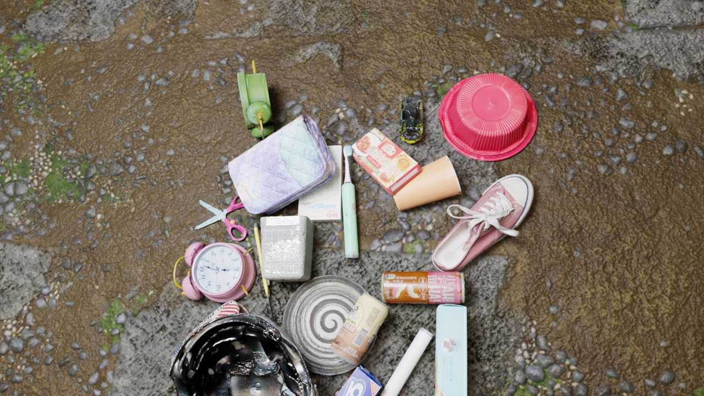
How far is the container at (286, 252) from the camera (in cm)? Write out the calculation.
Edges: (288, 215), (287, 281)
Real size ≈ 12.4 cm
Size in the image = sqrt((288 - 287)^2 + (281 - 215)^2) = 66 px
Focal length ≈ 500 px
Depth = focal length * real size / size in the image = 500 * 12.4 / 66 = 93.9 cm
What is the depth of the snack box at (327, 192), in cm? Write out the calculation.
Edges: (328, 145), (326, 221)
Real size ≈ 15.2 cm
Size in the image = sqrt((328 - 326)^2 + (221 - 145)^2) = 76 px
Depth = focal length * real size / size in the image = 500 * 15.2 / 76 = 100.0 cm
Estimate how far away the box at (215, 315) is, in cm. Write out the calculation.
Edges: (171, 361), (246, 308)
Real size ≈ 16.8 cm
Size in the image = sqrt((246 - 171)^2 + (361 - 308)^2) = 92 px
Depth = focal length * real size / size in the image = 500 * 16.8 / 92 = 91.3 cm
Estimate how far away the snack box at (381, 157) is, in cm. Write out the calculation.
Edges: (362, 137), (407, 182)
Real size ≈ 12.4 cm
Size in the image = sqrt((407 - 362)^2 + (182 - 137)^2) = 64 px
Depth = focal length * real size / size in the image = 500 * 12.4 / 64 = 96.9 cm
